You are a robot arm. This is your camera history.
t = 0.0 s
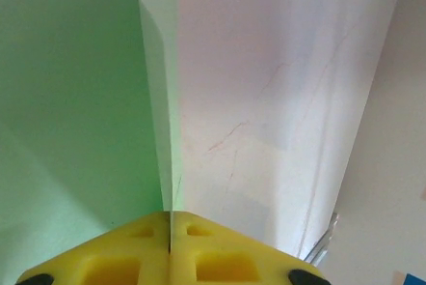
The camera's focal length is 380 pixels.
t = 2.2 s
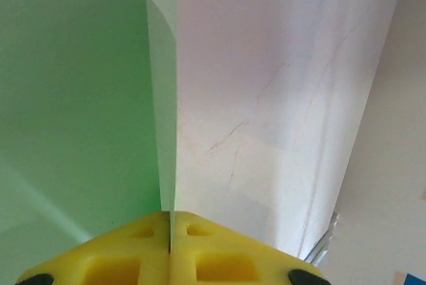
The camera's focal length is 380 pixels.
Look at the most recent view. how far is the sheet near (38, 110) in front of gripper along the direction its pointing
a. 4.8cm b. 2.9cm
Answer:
b. 2.9cm
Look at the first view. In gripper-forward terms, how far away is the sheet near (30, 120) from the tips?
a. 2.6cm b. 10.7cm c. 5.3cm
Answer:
a. 2.6cm
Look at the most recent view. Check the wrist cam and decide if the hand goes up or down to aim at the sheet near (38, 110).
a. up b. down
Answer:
a. up
